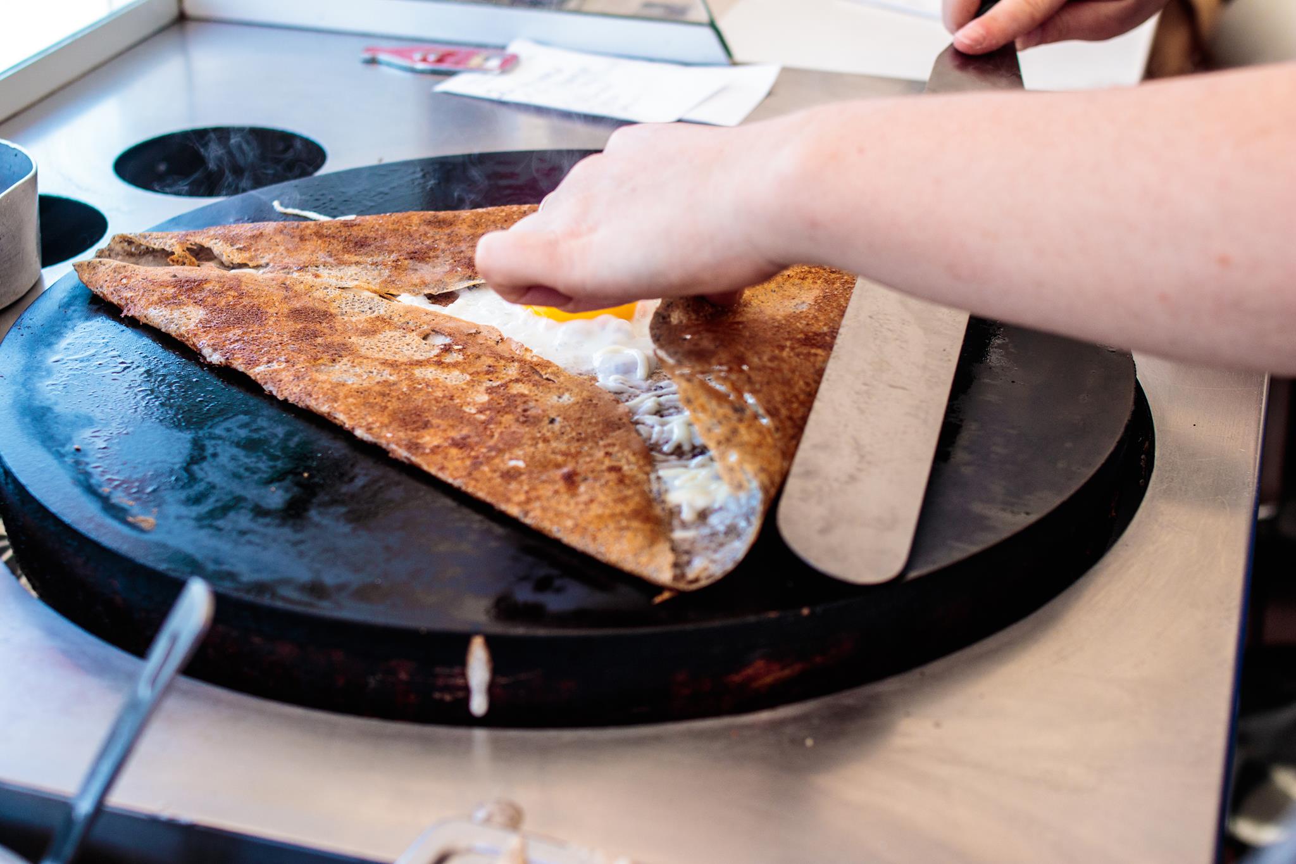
Prompt: check: width of the metal crepe spatula located at <881, 404> < 0.021 m?
Response: No

Prompt: whats closer to the camera the fried egg located at <564, 331> or the metal crepe spatula located at <881, 404>
Response: The metal crepe spatula

Prompt: How far does the folded crepe located at <498, 395> lie from the point of view of this shot in metres?
Response: 0.515 m

